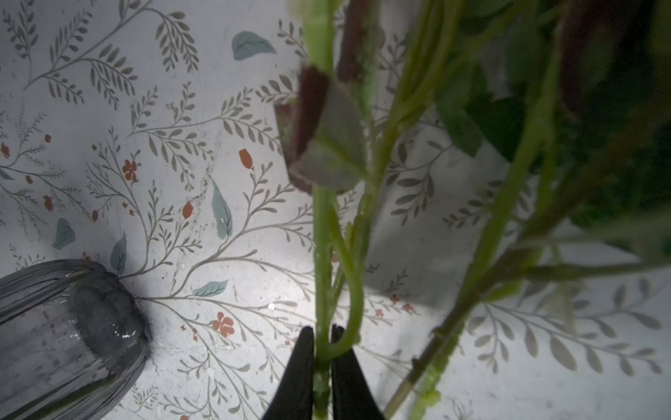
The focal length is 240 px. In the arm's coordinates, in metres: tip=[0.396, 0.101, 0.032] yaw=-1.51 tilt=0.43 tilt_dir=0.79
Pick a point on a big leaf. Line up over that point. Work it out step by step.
Big leaf: at (220, 207)
Where the gripper would land: (340, 309)
Offset right in the picture: about -0.068 m
Offset up in the picture: about 0.043 m
Picture right, in the arm's axes = (cos(yaw), sin(yaw)) = (cos(-1.51), sin(-1.51)) = (0.061, -0.998)
Picture up, in the arm's axes = (-sin(yaw), cos(yaw)) = (0.998, 0.061)
Move = offset right * picture right + offset up * picture up = -0.068 * (0.061, -0.998) + 0.043 * (0.998, 0.061) = (0.039, 0.070) m
Target = tip + move = (0.396, 0.101) + (0.039, 0.070) = (0.435, 0.171) m
Length of the move = sqrt(0.039^2 + 0.070^2) = 0.080 m
Lined up already (within 0.02 m)? 0.080 >= 0.02, so no
